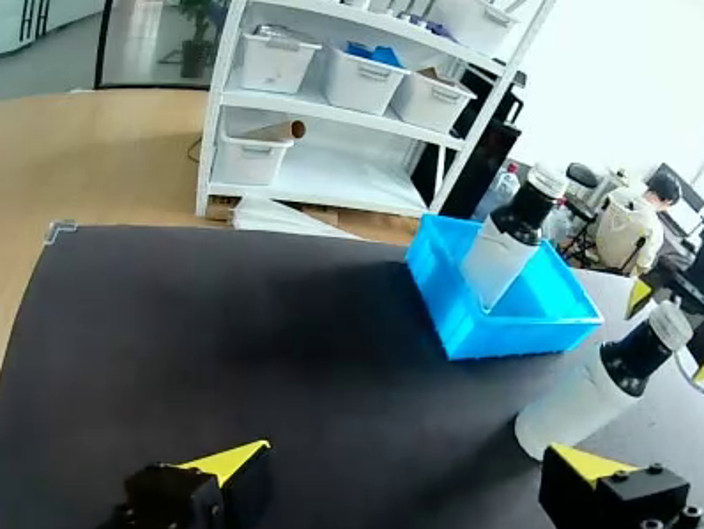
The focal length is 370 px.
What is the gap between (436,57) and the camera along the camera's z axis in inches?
66.14

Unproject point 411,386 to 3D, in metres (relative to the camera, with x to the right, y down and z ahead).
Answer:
(0.055, 0.115, 0.336)

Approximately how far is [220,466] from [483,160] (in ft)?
6.380

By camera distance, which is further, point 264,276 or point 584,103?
point 584,103

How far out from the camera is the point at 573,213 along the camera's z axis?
1.929 m

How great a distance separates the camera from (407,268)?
47.2 cm

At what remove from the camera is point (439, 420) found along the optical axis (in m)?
0.314

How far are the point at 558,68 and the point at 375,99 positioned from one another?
53.80 inches

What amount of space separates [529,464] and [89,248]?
20.23 inches

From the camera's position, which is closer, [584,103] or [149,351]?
[149,351]

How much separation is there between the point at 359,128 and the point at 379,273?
1656mm

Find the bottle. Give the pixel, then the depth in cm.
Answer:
(602,393), 24.3 cm

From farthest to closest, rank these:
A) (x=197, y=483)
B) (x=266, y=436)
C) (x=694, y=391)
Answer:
(x=694, y=391) > (x=266, y=436) > (x=197, y=483)

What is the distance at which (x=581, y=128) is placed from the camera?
2.095m

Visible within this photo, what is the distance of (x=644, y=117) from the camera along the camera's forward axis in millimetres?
1978

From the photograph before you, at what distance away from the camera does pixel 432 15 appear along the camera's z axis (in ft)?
4.451

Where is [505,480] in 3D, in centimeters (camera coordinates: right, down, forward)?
(13.7, 19.7, 27.9)

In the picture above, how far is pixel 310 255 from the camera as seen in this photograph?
434 millimetres
